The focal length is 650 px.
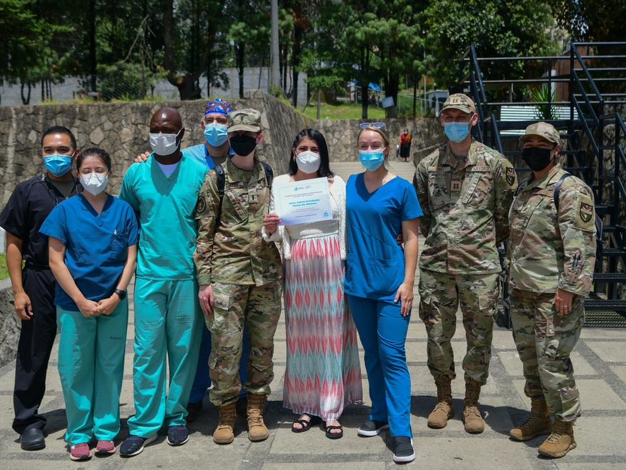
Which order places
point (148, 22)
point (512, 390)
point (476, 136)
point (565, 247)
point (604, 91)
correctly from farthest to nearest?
point (148, 22) → point (604, 91) → point (476, 136) → point (512, 390) → point (565, 247)

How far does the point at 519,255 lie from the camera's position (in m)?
3.78

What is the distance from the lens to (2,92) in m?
30.2

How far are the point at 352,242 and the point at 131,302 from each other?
428 centimetres

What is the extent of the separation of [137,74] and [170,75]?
516 cm

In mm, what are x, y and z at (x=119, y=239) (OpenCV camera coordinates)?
(-1132, 27, 3795)

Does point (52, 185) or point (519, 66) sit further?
point (519, 66)

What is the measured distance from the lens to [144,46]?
55.5 feet

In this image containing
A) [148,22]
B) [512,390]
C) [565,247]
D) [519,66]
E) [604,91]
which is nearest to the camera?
[565,247]

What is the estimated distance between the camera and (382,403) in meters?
3.98

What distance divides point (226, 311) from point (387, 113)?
29.3m

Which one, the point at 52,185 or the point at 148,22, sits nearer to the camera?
the point at 52,185

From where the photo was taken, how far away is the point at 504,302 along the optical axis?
6.43 meters

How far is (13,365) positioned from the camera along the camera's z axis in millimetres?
5455

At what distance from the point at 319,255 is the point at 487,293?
1010 millimetres

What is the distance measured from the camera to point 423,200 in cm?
413

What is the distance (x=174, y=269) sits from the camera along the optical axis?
12.6 feet

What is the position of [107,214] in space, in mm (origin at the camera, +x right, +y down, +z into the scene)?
(-1205, -122, 3804)

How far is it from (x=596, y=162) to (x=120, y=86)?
399 inches

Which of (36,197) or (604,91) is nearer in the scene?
(36,197)

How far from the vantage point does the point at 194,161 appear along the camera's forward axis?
4.05 meters

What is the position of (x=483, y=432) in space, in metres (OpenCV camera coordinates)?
(1.03, 1.20, 3.94)

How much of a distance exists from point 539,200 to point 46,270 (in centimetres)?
297
